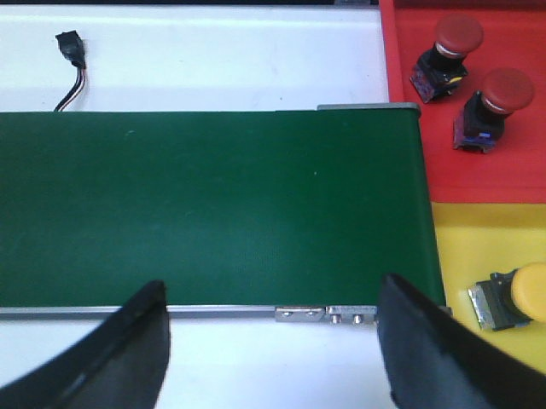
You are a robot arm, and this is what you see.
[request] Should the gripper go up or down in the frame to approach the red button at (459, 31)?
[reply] up
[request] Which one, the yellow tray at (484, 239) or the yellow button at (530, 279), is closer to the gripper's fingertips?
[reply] the yellow button
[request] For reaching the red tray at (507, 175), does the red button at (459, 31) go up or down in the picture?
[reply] down
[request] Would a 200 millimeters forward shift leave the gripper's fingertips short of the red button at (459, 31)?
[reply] yes
